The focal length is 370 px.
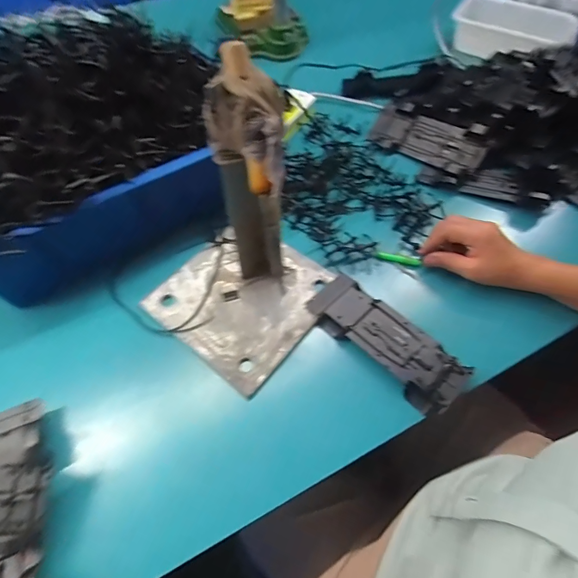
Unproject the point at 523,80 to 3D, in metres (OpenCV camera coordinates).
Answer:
(0.442, -0.394, 0.696)

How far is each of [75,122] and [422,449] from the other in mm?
703

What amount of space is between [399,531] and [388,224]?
400 mm

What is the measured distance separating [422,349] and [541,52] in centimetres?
68.1

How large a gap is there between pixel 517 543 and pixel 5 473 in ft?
1.376

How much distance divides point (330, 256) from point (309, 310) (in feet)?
0.300

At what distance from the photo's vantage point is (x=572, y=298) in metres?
0.447

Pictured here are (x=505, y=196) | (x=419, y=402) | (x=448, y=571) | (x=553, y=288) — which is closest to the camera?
(x=448, y=571)

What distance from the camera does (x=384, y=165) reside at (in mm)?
628

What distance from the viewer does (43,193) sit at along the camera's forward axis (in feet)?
1.266

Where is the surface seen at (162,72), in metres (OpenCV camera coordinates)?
(-0.178, -0.305, 0.518)

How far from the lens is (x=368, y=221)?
55.6 centimetres

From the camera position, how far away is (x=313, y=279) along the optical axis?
49.6 cm

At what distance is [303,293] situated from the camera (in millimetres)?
480

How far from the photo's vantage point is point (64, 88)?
0.410 meters

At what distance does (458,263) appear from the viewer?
1.556 feet

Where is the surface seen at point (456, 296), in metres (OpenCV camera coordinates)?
(0.225, 0.010, 0.494)

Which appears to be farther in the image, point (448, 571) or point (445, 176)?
point (445, 176)

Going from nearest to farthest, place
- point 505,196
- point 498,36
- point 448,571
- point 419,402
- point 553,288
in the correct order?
point 448,571 < point 419,402 < point 553,288 < point 505,196 < point 498,36

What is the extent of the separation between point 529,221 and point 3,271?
724 millimetres

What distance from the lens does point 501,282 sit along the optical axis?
0.469 meters

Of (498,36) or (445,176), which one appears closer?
(445,176)

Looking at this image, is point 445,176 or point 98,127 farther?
point 445,176
